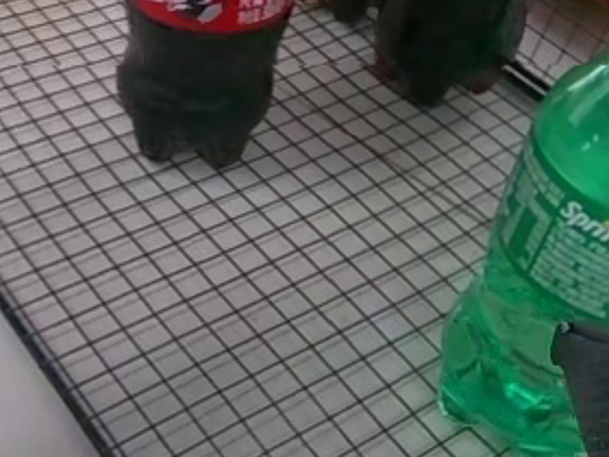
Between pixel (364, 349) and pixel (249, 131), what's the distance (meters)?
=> 0.097 meters
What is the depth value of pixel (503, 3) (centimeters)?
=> 35.9 centimeters
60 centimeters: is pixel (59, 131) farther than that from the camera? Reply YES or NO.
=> NO
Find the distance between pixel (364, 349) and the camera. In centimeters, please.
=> 29.7 centimeters
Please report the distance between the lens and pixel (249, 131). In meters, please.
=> 0.335 meters
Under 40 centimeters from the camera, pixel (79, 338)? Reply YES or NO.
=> YES
